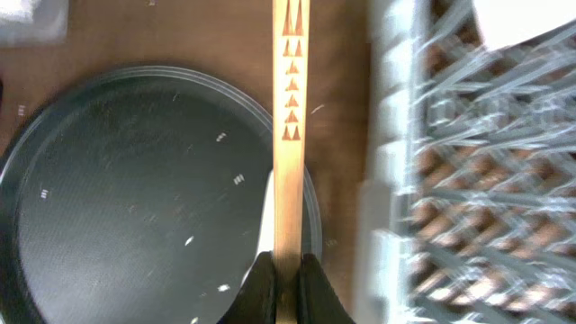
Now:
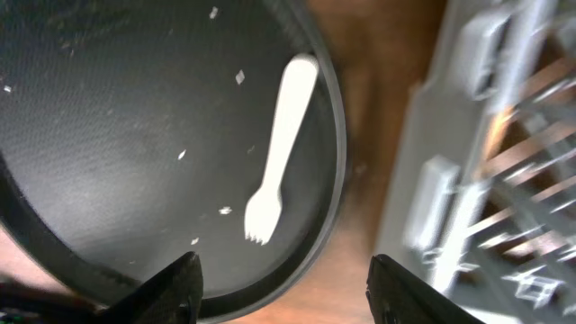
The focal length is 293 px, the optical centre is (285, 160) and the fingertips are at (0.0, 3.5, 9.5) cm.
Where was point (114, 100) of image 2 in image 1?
[136, 199]
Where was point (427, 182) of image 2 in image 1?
[375, 244]
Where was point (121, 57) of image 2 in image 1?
[147, 166]
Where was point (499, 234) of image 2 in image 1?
[441, 289]
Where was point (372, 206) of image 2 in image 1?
[344, 273]
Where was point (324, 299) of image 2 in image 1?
out of view
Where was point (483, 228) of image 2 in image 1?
[428, 285]
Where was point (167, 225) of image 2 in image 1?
[170, 306]
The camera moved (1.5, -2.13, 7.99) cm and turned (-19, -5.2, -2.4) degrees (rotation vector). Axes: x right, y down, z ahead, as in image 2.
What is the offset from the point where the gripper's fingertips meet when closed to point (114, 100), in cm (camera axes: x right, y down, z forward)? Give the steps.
Same point in image 1: (136, 199)
Lens distortion: small
Corrected for the turn = (136, 199) rotated by (19, 5.2, 2.4) degrees = (167, 96)
Parallax in x = 167 - 114 = 53 px
Pixels from centre = 167 - 285 = -118 px
Depth = (focal length * move right - pixels from centre * move ahead) / parallax = (293 * 1.5 - (-118) * 7.99) / 53 = (439.5 - (-942.82)) / 53 = 1382.32 / 53 = 26.1 cm
Right of the camera = (x - centre x) * depth / focal length = (114 - 285) * 26.1 / 293 = -15.2 cm
Down from the camera = (y - centre y) * depth / focal length = (100 - 160) * 26.1 / 293 = -5.3 cm
From the fingertips = (right, down, depth) - fingertips = (-15.2, -5.3, 26.1) - (0.0, 3.5, 9.5) = (-15.2, -8.8, 16.6) cm
Between the fingers? no
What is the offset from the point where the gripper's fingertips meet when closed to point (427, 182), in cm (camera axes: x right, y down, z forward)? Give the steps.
Same point in image 1: (375, 244)
Lens distortion: small
Corrected for the turn = (375, 244) rotated by (19, 5.2, 2.4) degrees = (399, 150)
Parallax in y = 150 - 182 = -32 px
Pixels from centre = 150 - 160 = -10 px
Depth = (focal length * move down - pixels from centre * move ahead) / parallax = (293 * (-2.13) - (-10) * 7.99) / (-32) = (-624.09 - (-79.9)) / (-32) = -544.19 / (-32) = 17.0 cm
Right of the camera = (x - centre x) * depth / focal length = (427 - 285) * 17.0 / 293 = 8.2 cm
Down from the camera = (y - centre y) * depth / focal length = (182 - 160) * 17.0 / 293 = 1.3 cm
From the fingertips = (right, down, depth) - fingertips = (8.2, 1.3, 17.0) - (0.0, 3.5, 9.5) = (8.2, -2.2, 7.5) cm
Between the fingers? no
